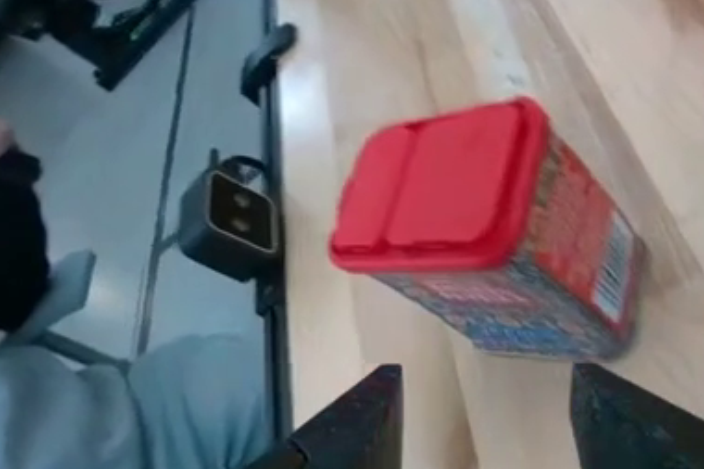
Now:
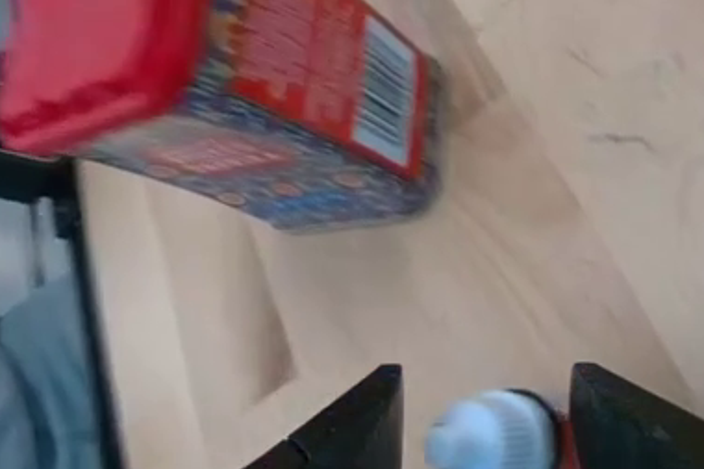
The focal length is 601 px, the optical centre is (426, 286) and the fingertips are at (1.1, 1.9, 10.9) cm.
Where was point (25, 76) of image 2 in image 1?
[366, 219]
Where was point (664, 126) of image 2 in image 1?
out of view
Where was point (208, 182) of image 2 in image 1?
[445, 305]
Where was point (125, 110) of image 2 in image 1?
[454, 262]
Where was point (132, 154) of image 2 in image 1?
[408, 278]
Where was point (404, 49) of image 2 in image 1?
[628, 233]
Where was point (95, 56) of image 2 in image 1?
[448, 225]
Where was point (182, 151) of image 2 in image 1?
[450, 284]
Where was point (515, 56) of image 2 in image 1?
out of view
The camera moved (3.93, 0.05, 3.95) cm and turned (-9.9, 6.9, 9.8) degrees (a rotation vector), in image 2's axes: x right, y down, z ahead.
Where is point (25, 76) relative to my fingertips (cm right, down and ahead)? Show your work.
Same point in image 1: (366, 219)
Lens distortion: small
Corrected for the turn = (366, 219) rotated by (9.9, -6.9, -9.8) degrees = (268, 127)
Disparity in x = 268 - 25 = 243 px
Pixels from centre = 268 - 426 = -158 px
Depth = (focal length * move right - pixels from centre * move ahead) / disparity = (601 * 3.93 - (-158) * 3.95) / 243 = (2361.93 - (-624.1)) / 243 = 2986.03 / 243 = 12.3 cm
Right of the camera = (x - centre x) * depth / focal length = (25 - 426) * 12.3 / 601 = -8.2 cm
Down from the camera = (y - centre y) * depth / focal length = (76 - 286) * 12.3 / 601 = -4.3 cm
Offset = (right, down, depth) - fingertips = (-8.2, -4.3, 12.3) - (1.1, 1.9, 10.9) = (-9.3, -6.2, 1.4) cm
Between the fingers? no
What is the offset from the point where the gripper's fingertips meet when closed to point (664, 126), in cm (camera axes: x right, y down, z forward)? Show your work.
Same point in image 1: out of view, so can't triangulate
Depth ≈ 12.9 cm
Right of the camera = (x - centre x) * depth / focal length = (664 - 426) * 12.9 / 601 = 5.1 cm
Down from the camera = (y - centre y) * depth / focal length = (126 - 286) * 12.9 / 601 = -3.4 cm
Offset = (right, down, depth) - fingertips = (5.1, -3.4, 12.9) - (1.1, 1.9, 10.9) = (4.0, -5.3, 2.0) cm
Between the fingers? no
